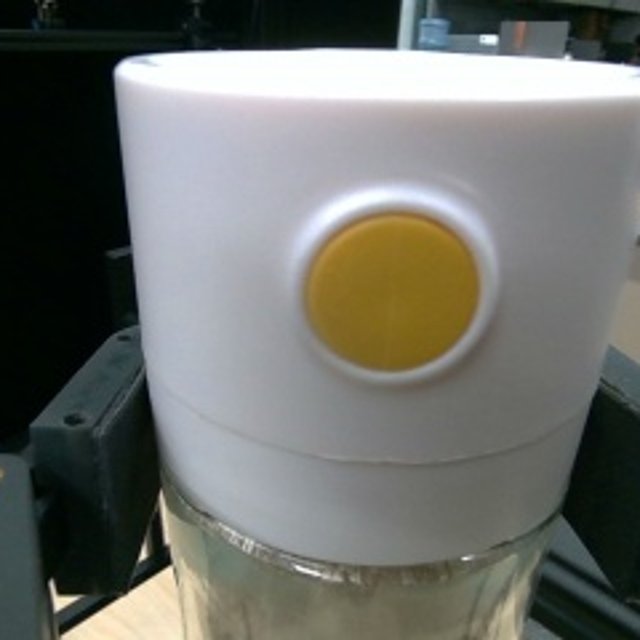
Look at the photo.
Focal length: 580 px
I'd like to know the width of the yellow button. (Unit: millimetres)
15
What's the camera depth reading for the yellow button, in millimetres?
50
